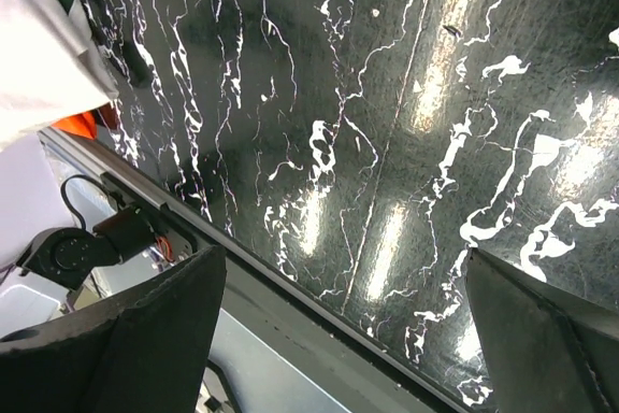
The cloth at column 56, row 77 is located forty-two centimetres from the end effector's fingertips.
